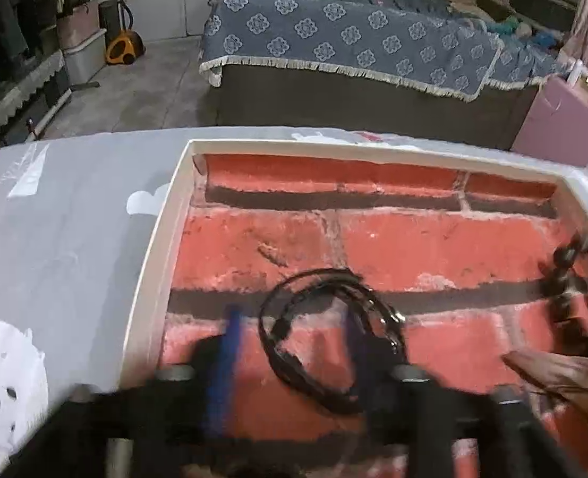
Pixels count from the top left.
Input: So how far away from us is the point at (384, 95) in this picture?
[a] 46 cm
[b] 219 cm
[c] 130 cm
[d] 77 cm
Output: [c]
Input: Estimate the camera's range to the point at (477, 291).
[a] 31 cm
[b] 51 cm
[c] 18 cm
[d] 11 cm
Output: [c]
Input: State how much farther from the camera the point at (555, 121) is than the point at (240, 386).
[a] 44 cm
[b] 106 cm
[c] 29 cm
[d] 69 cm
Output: [b]
